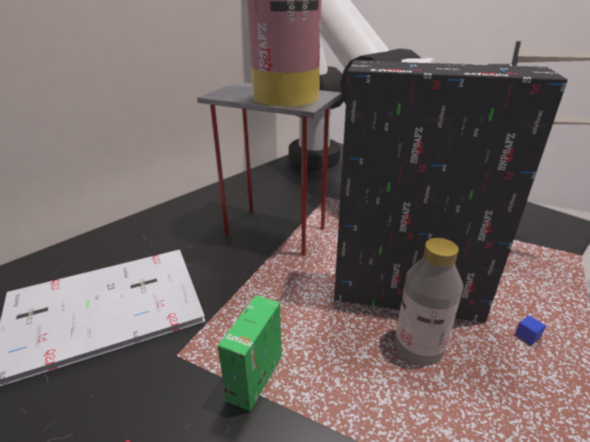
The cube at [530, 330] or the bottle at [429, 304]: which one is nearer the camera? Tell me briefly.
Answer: Pretty sure it's the bottle.
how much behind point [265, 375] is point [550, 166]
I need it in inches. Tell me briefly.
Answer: by 82 inches
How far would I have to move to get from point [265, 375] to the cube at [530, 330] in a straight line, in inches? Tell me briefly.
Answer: Looks like 12 inches.
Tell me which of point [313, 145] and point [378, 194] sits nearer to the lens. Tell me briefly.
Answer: Point [378, 194] is the nearer one.
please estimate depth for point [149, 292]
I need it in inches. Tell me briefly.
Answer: 21 inches from the camera.
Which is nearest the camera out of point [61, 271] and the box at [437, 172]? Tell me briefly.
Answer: Should be the box at [437, 172].
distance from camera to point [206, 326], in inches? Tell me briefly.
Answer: Somewhere near 19 inches.
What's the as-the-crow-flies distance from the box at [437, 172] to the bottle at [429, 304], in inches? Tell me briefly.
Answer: It's about 5 inches.
